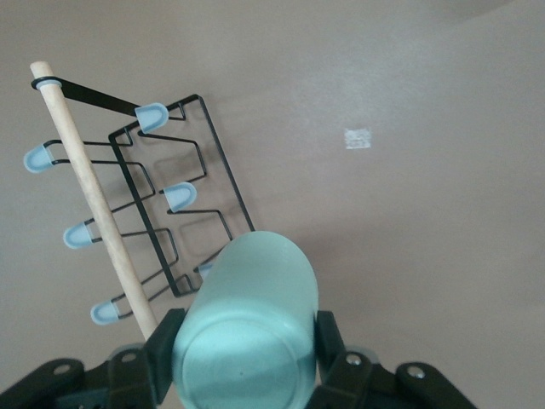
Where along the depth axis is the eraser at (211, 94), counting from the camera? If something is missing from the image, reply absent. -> absent
Find the holder and give the pixel. If something is missing from the image, reply absent. -> (144, 213)
